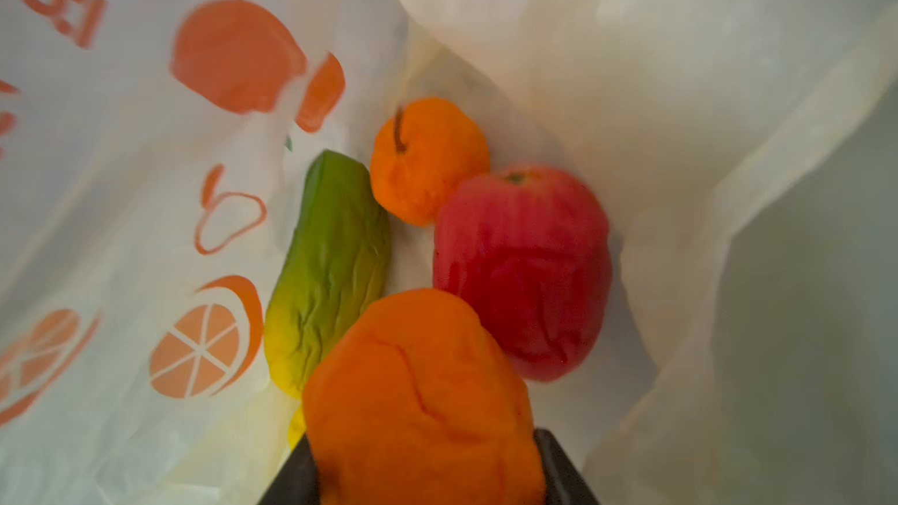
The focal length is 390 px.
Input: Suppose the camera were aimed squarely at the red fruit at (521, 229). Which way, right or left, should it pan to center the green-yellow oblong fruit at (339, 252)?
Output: Left.
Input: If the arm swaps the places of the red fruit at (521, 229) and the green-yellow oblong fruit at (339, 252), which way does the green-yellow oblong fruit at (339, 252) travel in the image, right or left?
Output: Right.
